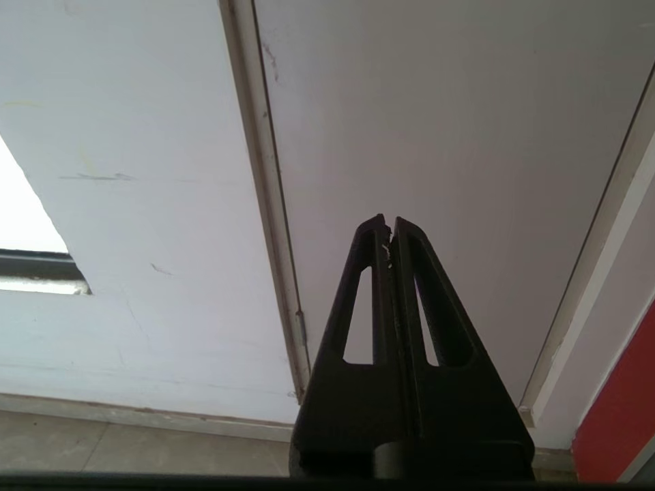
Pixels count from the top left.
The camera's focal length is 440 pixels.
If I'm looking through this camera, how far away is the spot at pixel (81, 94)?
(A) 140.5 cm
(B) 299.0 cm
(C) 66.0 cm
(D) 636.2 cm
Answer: C
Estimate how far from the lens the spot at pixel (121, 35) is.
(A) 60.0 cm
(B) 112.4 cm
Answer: A
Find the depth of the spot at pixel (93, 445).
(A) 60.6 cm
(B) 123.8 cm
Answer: B
